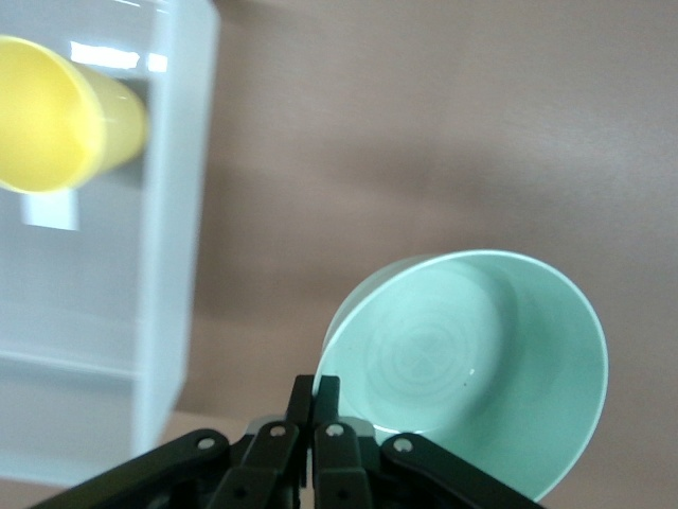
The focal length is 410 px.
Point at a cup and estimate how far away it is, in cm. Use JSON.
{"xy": [71, 121], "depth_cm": 27.1}
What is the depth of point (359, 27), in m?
0.270
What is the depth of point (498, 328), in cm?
20.0
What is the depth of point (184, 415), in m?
0.361
